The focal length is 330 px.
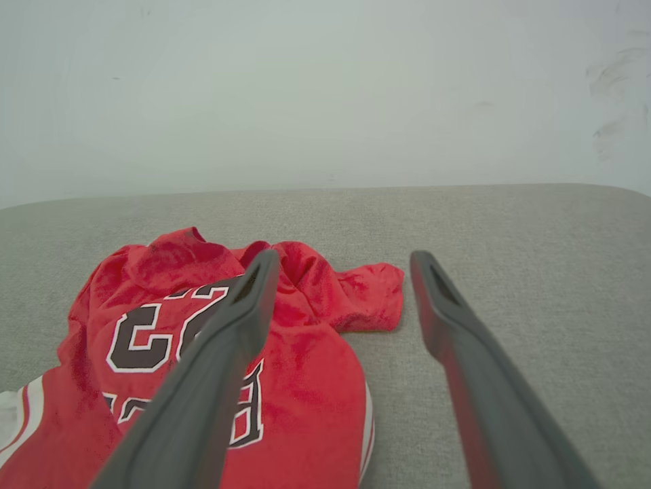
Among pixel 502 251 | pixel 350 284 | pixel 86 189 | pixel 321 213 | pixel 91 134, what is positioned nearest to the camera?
pixel 350 284

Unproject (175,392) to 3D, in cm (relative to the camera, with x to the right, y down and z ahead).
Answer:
(-2.9, 2.8, 6.4)

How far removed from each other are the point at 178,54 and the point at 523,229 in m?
0.60

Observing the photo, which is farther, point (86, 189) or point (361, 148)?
point (86, 189)

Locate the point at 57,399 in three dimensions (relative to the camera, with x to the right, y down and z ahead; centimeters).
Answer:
(-18.8, 10.9, 23.5)

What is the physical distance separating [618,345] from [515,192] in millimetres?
246

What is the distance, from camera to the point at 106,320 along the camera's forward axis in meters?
0.26

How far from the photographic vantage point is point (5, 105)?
678 mm

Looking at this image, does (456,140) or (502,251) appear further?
(456,140)

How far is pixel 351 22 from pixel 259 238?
36.7 centimetres

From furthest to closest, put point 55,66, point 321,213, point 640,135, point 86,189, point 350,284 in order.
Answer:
point 86,189 → point 55,66 → point 640,135 → point 321,213 → point 350,284

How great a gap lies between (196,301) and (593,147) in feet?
2.17

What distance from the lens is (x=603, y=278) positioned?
28.3 centimetres

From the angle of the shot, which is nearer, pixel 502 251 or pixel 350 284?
pixel 350 284

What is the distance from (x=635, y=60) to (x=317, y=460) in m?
0.67

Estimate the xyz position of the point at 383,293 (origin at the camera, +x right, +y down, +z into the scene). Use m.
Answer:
(0.047, 0.039, 0.264)

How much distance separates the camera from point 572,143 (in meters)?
0.54

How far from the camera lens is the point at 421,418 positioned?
0.687 ft

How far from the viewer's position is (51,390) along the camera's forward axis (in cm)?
24.0

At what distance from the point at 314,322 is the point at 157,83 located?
57.8 centimetres

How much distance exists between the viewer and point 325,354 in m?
0.21

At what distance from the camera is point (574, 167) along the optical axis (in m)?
0.56

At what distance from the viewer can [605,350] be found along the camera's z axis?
22.8 cm
